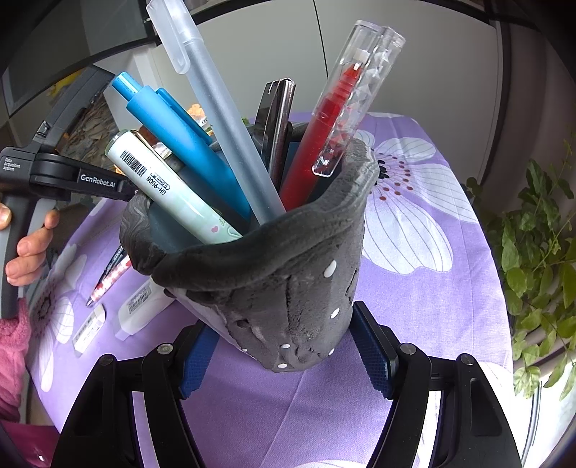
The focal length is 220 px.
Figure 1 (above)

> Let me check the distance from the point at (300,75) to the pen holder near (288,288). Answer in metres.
That's roughly 0.626 m.
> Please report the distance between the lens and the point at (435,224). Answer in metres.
The camera is 0.153 m from the point at (435,224).
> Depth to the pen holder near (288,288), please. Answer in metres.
Maybe 0.045 m.
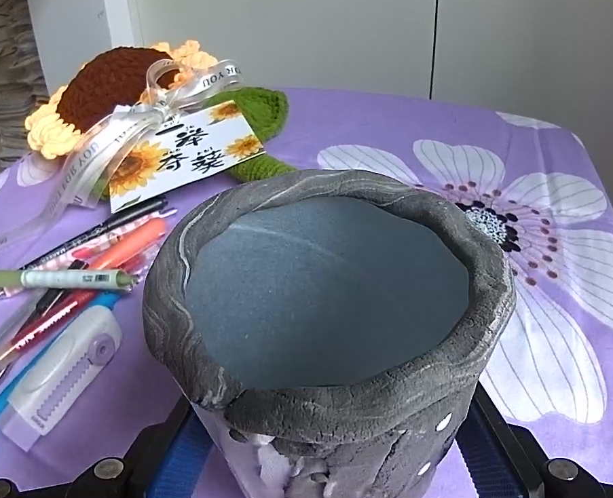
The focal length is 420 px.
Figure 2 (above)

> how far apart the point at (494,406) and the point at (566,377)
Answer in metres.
~0.102 m
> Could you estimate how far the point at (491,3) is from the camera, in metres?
0.481 m from the camera.
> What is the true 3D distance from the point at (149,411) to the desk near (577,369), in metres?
Around 0.195 m, point to point.
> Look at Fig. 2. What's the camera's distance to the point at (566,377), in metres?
About 0.158 m from the camera.
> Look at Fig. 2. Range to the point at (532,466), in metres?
Roughly 0.068 m.
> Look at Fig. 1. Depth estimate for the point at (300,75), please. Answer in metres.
0.465 m or so.
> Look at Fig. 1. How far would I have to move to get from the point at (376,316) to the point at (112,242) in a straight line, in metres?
0.295 m
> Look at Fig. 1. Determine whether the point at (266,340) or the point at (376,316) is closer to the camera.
It looks like the point at (266,340) is nearer.
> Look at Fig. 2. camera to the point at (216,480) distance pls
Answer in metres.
The point at (216,480) sits about 0.138 m away.
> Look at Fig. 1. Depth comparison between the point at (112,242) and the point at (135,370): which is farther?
The point at (112,242) is the farther one.
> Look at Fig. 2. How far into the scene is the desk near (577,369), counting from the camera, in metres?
0.161 m, roughly.
